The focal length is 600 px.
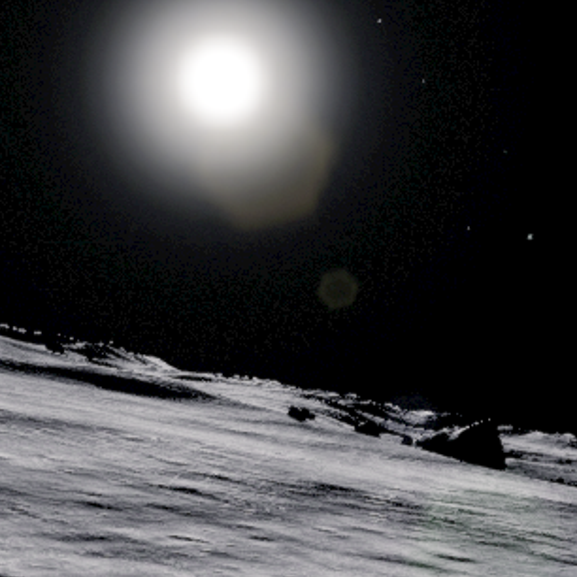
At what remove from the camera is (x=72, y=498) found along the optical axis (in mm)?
14424

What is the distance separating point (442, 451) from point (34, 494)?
64.0 m

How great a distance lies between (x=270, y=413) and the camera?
236ft

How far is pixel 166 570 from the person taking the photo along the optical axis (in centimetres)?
986

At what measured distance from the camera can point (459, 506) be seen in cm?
2467

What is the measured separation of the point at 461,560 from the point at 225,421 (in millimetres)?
41085

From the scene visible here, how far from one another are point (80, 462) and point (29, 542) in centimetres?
943

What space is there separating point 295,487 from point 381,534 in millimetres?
6516

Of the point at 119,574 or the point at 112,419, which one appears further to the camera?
the point at 112,419

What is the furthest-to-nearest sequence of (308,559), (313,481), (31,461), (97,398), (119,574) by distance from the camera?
(97,398) → (313,481) → (31,461) → (308,559) → (119,574)

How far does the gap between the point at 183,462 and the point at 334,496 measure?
6.08 m

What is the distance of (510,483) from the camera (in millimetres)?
41863

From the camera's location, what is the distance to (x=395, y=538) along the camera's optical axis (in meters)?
15.7

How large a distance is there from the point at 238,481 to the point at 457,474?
85.7 feet

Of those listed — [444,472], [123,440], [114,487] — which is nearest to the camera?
[114,487]

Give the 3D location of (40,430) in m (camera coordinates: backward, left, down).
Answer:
(-25.55, 9.81, 6.05)

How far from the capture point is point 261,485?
2111 centimetres

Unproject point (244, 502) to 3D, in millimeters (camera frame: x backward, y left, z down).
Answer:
(-17415, 1205, 6411)

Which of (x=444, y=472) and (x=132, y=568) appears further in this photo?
(x=444, y=472)

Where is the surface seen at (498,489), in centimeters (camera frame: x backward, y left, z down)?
(-3592, -1349, 1307)

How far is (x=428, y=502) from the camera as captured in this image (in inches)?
953

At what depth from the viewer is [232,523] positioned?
14386mm

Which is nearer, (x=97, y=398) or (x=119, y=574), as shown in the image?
(x=119, y=574)
